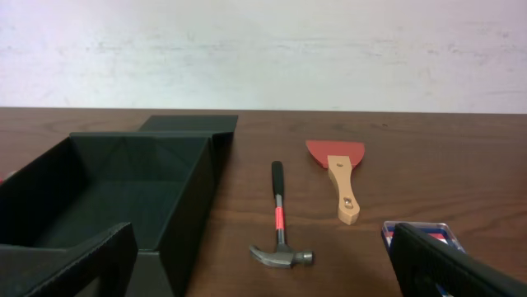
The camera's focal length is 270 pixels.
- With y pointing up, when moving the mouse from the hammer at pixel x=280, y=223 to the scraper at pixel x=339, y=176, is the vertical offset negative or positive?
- positive
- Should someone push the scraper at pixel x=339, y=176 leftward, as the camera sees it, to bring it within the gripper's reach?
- yes
